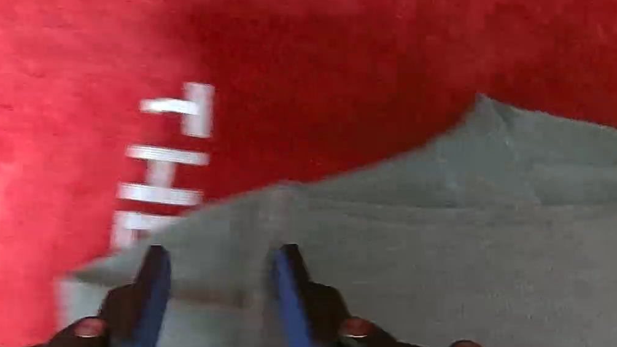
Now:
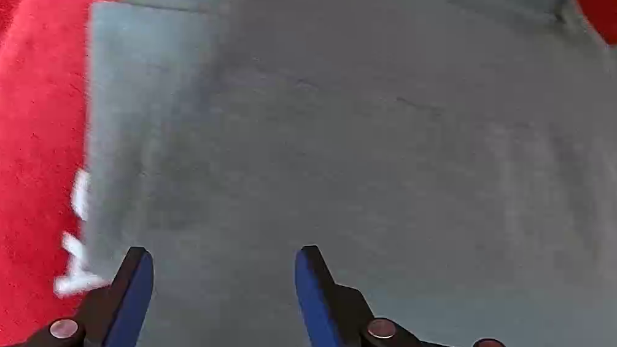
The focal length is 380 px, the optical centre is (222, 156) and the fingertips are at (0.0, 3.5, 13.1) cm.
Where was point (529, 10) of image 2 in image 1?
[616, 169]
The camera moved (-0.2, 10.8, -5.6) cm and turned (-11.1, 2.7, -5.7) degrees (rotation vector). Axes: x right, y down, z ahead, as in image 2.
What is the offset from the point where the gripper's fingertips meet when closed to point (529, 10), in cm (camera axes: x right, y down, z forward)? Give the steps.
In image 1: (616, 169)
Lens distortion: too large to triangulate
Depth: about 18.9 cm
Right of the camera: about 22.0 cm
Down from the camera: about -10.4 cm
From the fingertips = (right, down, depth) - fingertips = (22.0, -10.4, 18.9) - (0.0, 3.5, 13.1) = (22.0, -13.9, 5.8) cm
Would closing now pinch that exact spot? no
